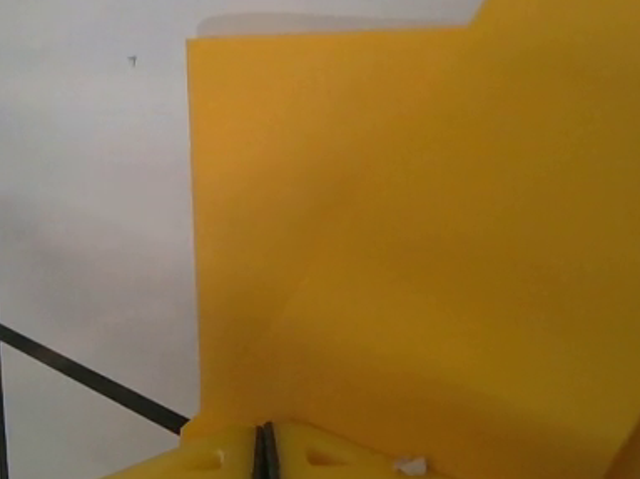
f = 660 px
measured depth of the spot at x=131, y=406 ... 11.3 centimeters
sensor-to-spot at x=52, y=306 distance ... 12.1 centimeters
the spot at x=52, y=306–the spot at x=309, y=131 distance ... 7.0 centimeters
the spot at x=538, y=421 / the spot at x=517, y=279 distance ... 1.5 centimeters
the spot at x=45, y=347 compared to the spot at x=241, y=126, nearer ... the spot at x=241, y=126
